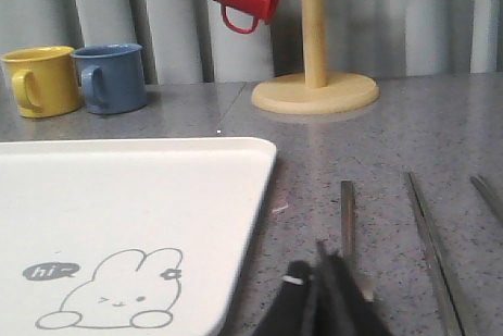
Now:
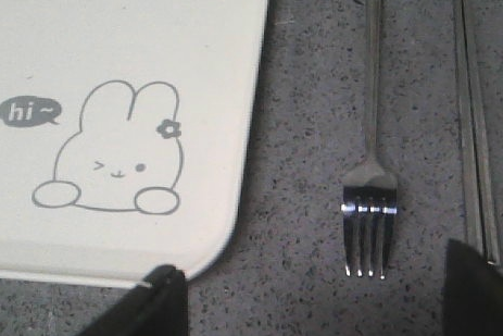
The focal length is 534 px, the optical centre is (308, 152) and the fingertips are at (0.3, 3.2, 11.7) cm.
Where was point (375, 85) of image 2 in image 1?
[351, 241]
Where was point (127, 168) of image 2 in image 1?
[129, 299]
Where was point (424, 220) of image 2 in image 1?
[403, 322]
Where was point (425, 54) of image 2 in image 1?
[391, 224]
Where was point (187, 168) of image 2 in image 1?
[183, 296]
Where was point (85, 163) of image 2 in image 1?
[91, 299]
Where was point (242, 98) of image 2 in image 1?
[236, 252]
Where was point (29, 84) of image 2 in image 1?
[56, 255]
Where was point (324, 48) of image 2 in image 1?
[307, 225]
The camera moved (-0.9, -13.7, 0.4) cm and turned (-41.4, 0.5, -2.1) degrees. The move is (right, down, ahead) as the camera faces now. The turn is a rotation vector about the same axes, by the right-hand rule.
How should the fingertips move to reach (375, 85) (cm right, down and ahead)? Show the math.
Same point in image 1: (351, 241)
Lens distortion: small
With the camera's turn undone = (351, 241) rotated by (41.4, -0.5, 2.1) degrees = (357, -179)
Disparity in y = -179 - 85 = -264 px
Pixels from centre = -179 - 152 = -331 px
Depth = (focal length · move down - pixels from centre · move ahead) / disparity = (534 · (-13.7) - (-331) · 0.4) / (-264) = (-7315.8 - (-132.4)) / (-264) = -7183.4 / (-264) = 27.2 cm
Right of the camera = (x - centre x) · depth / focal length = (375 - 308) · 27.2 / 534 = 3.4 cm
Down from the camera = (y - centre y) · depth / focal length = (85 - 152) · 27.2 / 534 = -3.4 cm
Offset = (right, down, depth) - fingertips = (3.4, -3.4, 27.2) - (0.3, 3.2, 11.7) = (3.1, -6.6, 15.5) cm
Would the fingertips close on that exact spot? no
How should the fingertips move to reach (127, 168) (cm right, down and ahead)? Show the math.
Same point in image 1: (129, 299)
Lens distortion: small
With the camera's turn undone = (129, 299) rotated by (41.4, -0.5, 2.1) degrees = (112, -117)
Disparity in y = -117 - 168 = -285 px
Pixels from centre = -117 - 152 = -269 px
Depth = (focal length · move down - pixels from centre · move ahead) / disparity = (534 · (-13.7) - (-269) · 0.4) / (-285) = (-7315.8 - (-107.6)) / (-285) = -7208.2 / (-285) = 25.3 cm
Right of the camera = (x - centre x) · depth / focal length = (127 - 308) · 25.3 / 534 = -8.6 cm
Down from the camera = (y - centre y) · depth / focal length = (168 - 152) · 25.3 / 534 = 0.8 cm
Offset = (right, down, depth) - fingertips = (-8.6, 0.8, 25.3) - (0.3, 3.2, 11.7) = (-8.9, -2.4, 13.6) cm
Would the fingertips close on that exact spot? no
